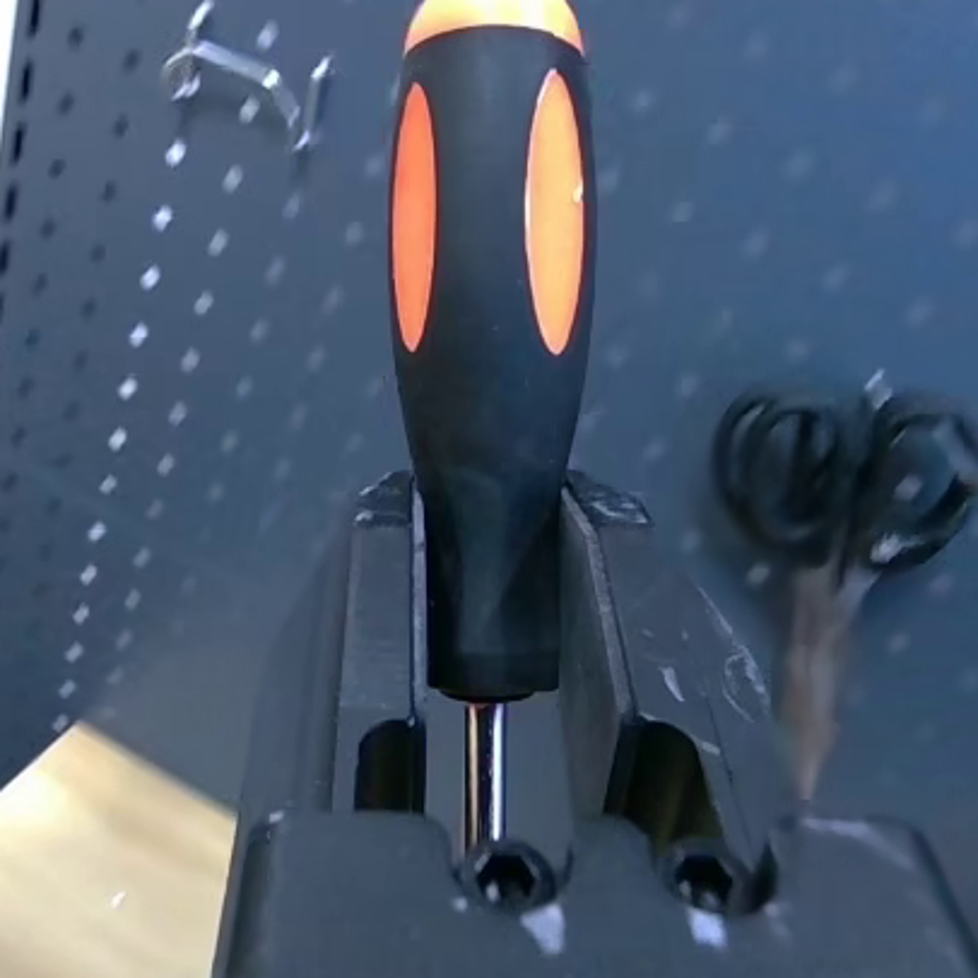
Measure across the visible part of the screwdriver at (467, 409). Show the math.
Physical size ~ 2.2 cm
Opposite edges: (403, 409), (576, 409)
Apparent size = 576 - 403 = 173 px
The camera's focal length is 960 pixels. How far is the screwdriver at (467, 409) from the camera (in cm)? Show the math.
Distance from the camera = focal length * physical size / apparent size = 960 * 2.2 / 173 = 12.2 cm
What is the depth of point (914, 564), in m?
0.27
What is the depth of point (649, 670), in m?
0.09
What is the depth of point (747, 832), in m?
0.07
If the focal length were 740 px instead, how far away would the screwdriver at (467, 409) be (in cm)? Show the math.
Distance from the camera = focal length * physical size / apparent size = 740 * 2.2 / 173 = 9.4 cm
